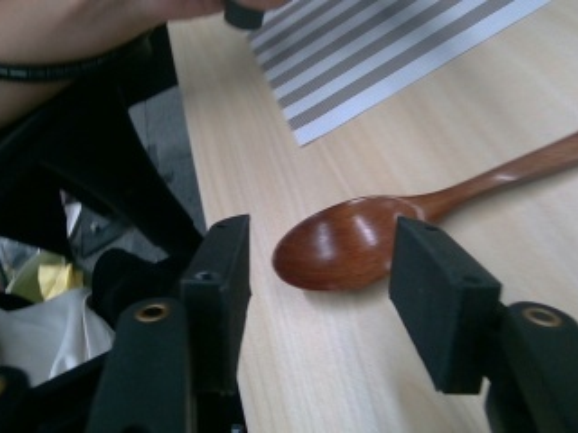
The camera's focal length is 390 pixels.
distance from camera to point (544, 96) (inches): 7
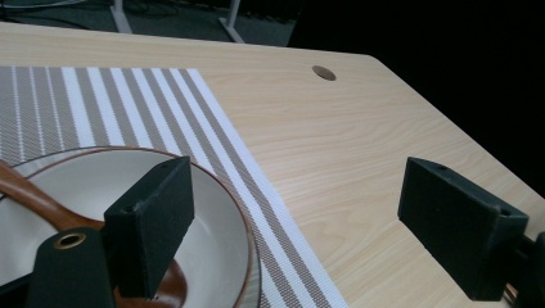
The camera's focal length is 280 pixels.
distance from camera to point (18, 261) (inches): 5
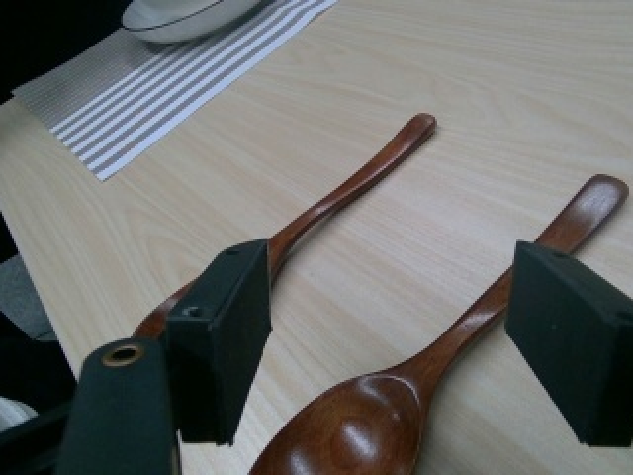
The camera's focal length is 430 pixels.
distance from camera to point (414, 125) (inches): 9
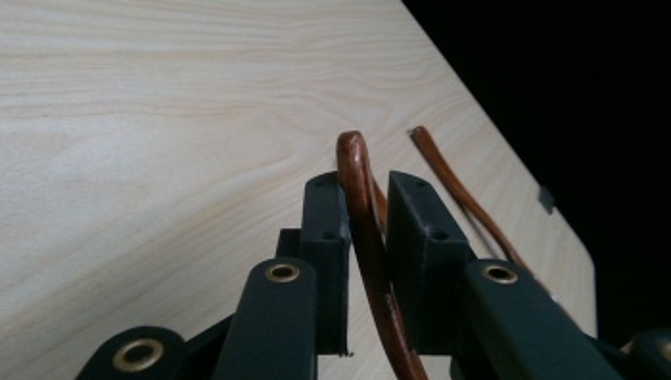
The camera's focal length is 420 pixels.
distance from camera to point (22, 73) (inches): 5
